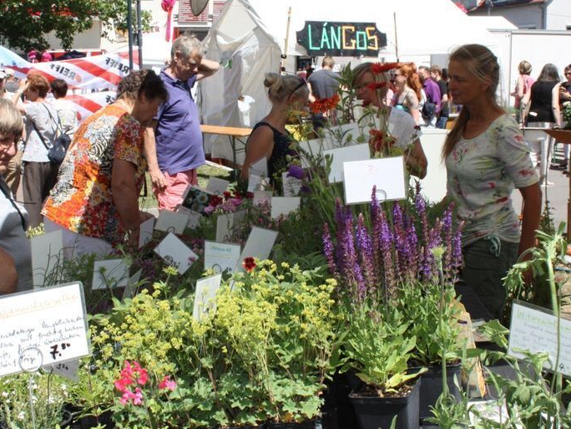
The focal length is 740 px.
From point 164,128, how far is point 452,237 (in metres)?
2.99

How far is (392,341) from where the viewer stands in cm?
199

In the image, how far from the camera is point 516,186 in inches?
112

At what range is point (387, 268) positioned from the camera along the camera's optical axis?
80.9 inches

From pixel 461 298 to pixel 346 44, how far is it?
916 centimetres

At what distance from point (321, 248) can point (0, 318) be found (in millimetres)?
1206

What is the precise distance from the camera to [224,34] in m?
12.0

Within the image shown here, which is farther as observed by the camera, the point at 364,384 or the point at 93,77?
the point at 93,77

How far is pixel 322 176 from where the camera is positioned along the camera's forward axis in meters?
2.69

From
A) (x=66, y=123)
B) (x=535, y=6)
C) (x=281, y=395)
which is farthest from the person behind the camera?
(x=535, y=6)

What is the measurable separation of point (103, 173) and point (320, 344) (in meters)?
1.66

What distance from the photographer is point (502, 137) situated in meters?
2.84

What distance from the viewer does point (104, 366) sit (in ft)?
6.93

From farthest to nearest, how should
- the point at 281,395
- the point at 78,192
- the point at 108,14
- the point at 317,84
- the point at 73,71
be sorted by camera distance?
1. the point at 108,14
2. the point at 73,71
3. the point at 317,84
4. the point at 78,192
5. the point at 281,395

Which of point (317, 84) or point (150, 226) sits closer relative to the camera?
point (150, 226)

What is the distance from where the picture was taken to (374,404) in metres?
1.93

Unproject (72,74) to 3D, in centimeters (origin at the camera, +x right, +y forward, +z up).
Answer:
(-375, 1279, 245)

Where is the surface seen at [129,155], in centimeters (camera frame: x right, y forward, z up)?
(-68, 319, 26)

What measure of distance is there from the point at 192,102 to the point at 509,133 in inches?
102

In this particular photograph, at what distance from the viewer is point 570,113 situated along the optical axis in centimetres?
640

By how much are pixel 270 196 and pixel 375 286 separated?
4.42 feet

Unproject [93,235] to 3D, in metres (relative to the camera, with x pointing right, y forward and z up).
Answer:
(-0.86, 3.27, -0.09)

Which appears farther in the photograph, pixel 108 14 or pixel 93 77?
pixel 108 14
